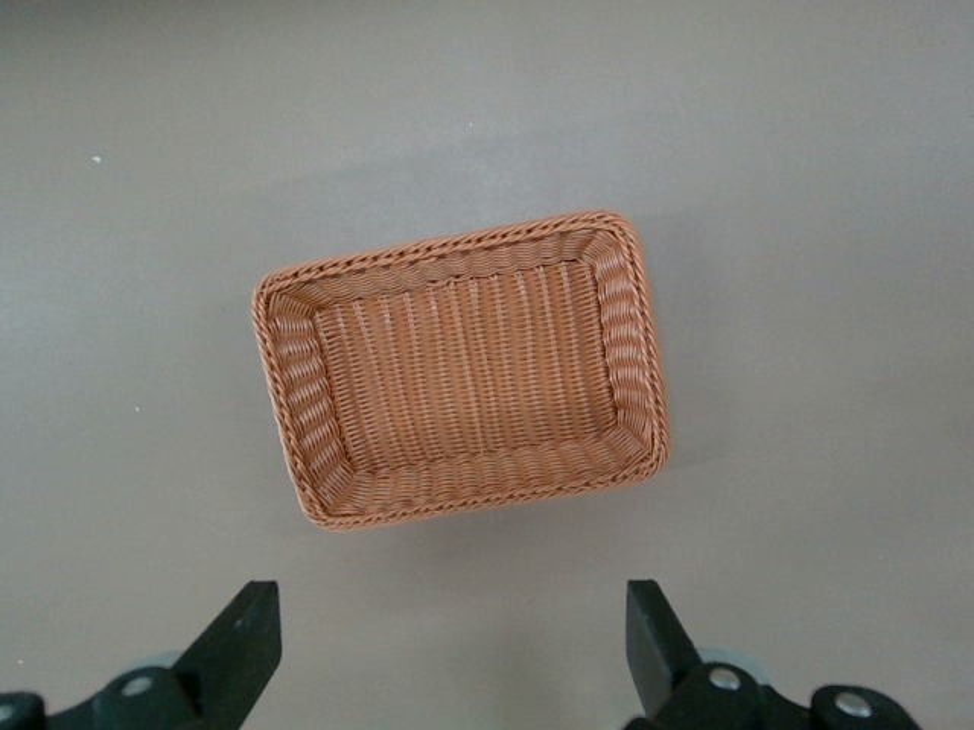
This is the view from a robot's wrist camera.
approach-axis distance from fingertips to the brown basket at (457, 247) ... 35.8 centimeters
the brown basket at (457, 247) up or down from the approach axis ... up
